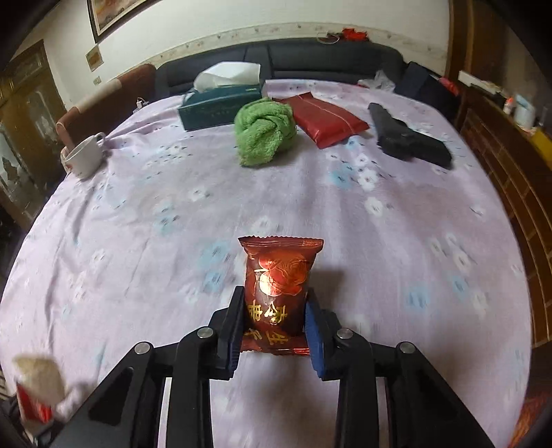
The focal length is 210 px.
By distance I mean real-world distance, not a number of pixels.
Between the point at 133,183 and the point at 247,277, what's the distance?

Looks like 25.0 cm.

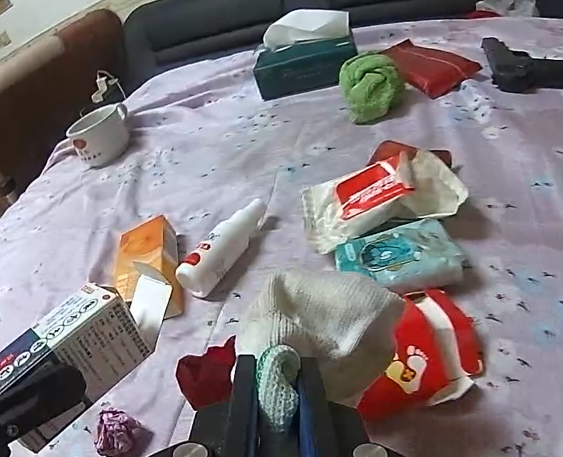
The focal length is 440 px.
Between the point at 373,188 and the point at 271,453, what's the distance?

Looks like 24.0 cm.

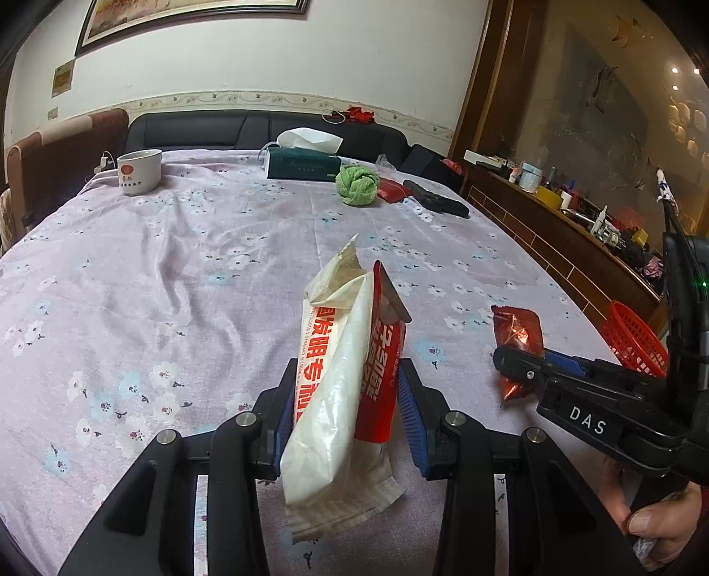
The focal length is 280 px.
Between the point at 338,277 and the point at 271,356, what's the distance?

Looks like 9.4 cm.

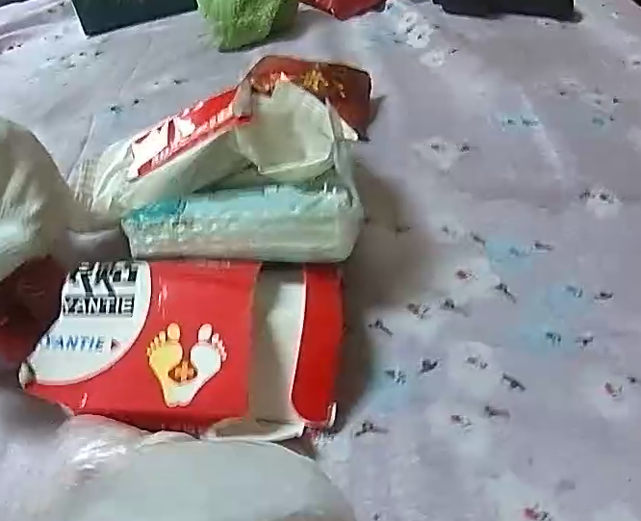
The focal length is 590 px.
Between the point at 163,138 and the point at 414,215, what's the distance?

Looks like 10.9 cm.

